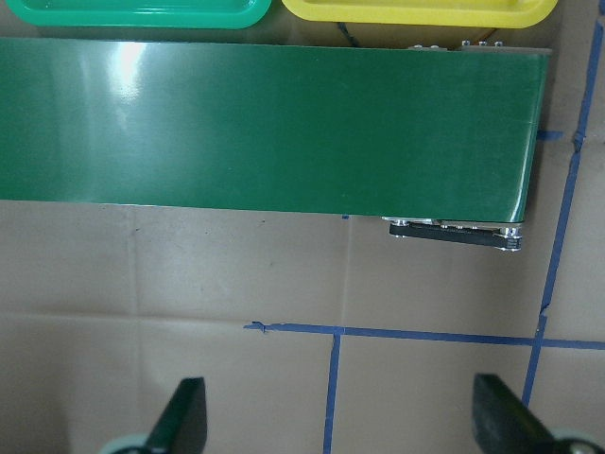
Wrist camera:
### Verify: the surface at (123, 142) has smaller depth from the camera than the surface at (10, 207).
yes

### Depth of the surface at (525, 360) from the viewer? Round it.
Looks like 53 cm.

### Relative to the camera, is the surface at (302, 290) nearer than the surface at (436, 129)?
no

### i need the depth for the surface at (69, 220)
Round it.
The surface at (69, 220) sits about 50 cm away.

